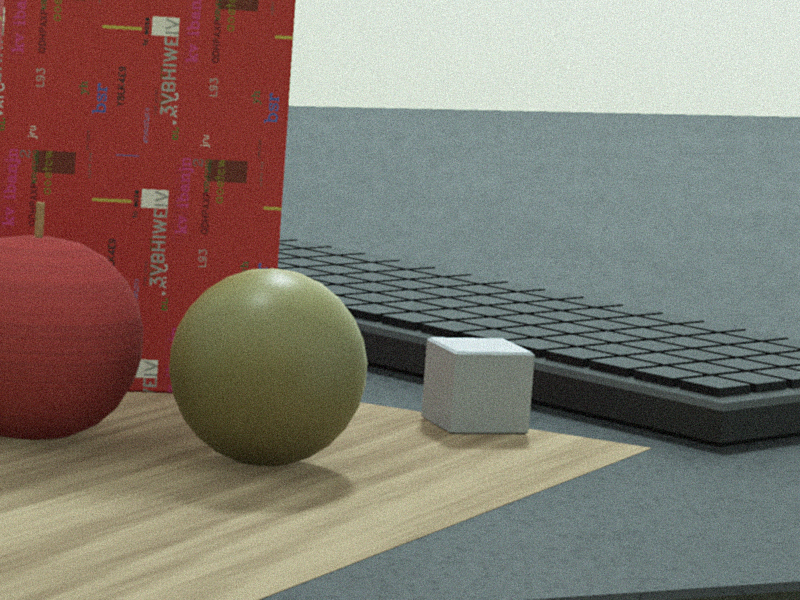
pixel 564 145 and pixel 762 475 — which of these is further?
pixel 564 145

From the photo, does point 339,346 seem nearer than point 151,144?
Yes

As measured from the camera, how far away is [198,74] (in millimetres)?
1040

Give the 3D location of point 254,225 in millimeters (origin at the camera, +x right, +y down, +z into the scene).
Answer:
(-46, -24, 1051)

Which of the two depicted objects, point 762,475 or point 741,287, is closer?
point 762,475

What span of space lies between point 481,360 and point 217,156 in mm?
108

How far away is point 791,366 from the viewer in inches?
43.25

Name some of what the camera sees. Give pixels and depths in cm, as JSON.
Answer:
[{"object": "ball", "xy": [268, 367], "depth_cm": 91.9}]

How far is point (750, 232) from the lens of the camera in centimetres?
160.9

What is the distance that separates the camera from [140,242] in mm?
1045

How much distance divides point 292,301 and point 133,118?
0.444 feet

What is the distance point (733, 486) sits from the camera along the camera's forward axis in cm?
97.2

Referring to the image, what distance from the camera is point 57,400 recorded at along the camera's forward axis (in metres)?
0.938

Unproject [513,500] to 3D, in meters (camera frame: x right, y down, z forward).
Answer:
(0.032, 0.056, 0.927)

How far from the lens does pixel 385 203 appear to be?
5.309 feet

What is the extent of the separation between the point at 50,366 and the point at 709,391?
22.6cm

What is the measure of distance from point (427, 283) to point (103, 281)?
0.981 ft

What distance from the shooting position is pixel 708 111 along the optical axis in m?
3.969
